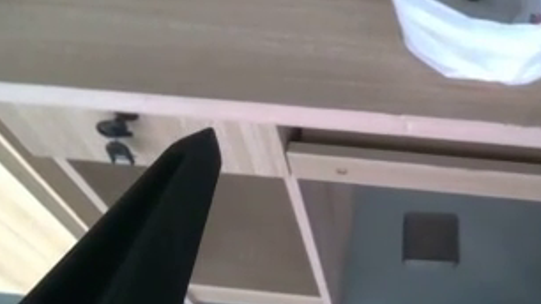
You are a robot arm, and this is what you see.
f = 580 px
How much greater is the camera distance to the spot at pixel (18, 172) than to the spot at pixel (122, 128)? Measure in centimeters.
The spot at pixel (18, 172) is farther from the camera than the spot at pixel (122, 128) by 16.3 centimetres.
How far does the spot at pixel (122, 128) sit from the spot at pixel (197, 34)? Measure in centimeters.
The actual distance between the spot at pixel (197, 34) and the spot at pixel (122, 128) is close to 10.8 centimetres.
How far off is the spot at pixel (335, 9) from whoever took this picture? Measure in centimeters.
In this image, the depth of the spot at pixel (335, 9) is roughly 55.3 centimetres.
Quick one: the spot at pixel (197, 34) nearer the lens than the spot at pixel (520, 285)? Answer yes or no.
yes
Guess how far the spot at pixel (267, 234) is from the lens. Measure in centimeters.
By my estimate, the spot at pixel (267, 234) is 107.6 centimetres from the camera.
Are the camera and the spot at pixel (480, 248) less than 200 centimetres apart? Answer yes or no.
yes
